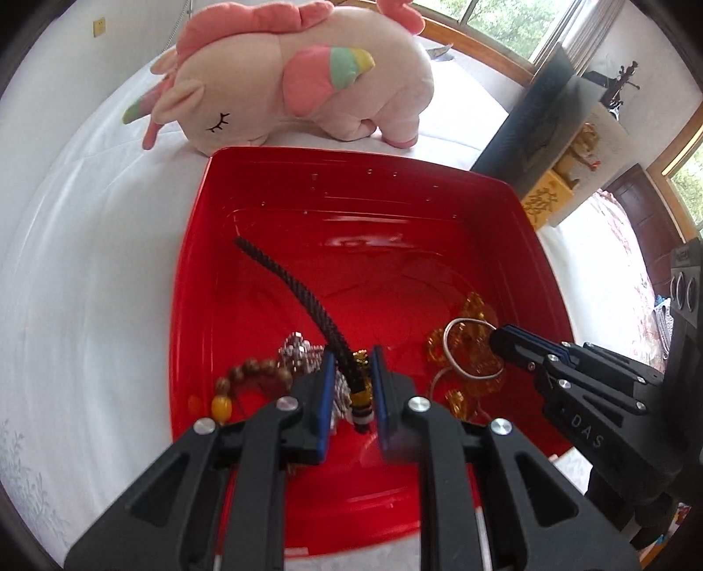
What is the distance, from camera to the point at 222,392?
0.142 metres

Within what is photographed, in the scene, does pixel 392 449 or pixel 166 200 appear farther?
pixel 166 200

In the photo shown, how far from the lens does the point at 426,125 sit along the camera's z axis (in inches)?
13.68

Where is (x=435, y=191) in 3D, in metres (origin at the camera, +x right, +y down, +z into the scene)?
(0.072, -0.085, 0.216)

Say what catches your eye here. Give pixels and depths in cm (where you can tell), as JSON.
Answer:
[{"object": "silver bangle", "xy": [457, 352]}, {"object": "pink plush unicorn", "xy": [290, 75], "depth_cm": 15.3}, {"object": "black braided cord", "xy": [303, 290]}, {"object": "brown bead bracelet", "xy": [251, 374]}, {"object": "amber chain", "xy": [475, 308]}, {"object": "red tray", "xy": [207, 246], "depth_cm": 15.7}]

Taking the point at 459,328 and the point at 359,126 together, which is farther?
the point at 359,126

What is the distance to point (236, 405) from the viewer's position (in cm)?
14.8

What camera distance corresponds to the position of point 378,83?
19.6 cm

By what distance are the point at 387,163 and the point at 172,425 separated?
0.208m

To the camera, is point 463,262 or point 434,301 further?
point 463,262

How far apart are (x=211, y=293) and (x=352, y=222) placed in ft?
0.425

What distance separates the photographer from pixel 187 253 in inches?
4.68

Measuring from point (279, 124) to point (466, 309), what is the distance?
0.924 feet

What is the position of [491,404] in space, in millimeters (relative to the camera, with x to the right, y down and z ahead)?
(115, 94, 186)

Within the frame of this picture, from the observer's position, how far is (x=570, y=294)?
0.271 meters

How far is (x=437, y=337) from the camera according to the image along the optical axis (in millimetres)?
197

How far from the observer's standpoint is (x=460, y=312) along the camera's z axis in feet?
0.699

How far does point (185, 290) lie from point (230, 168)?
96 mm
